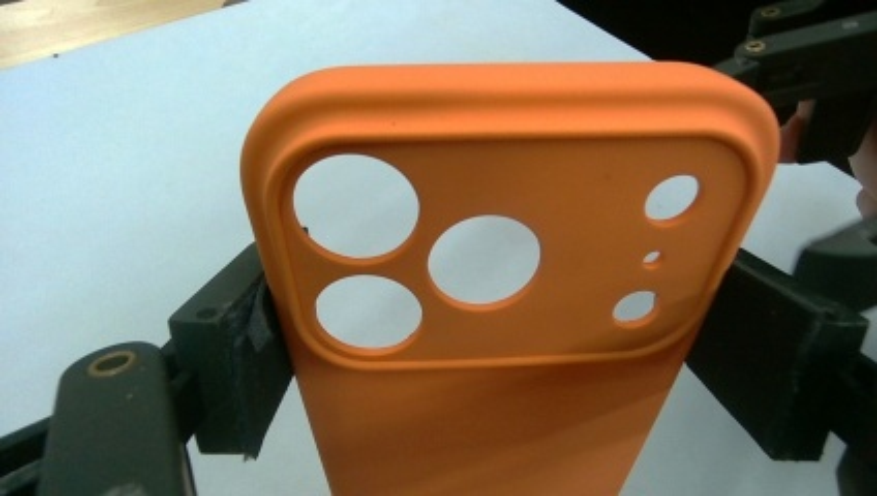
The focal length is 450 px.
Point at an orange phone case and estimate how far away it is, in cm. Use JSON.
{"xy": [503, 408], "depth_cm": 8.0}
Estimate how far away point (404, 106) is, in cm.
5.2
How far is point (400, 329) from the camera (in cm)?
22.1
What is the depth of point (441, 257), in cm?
25.1
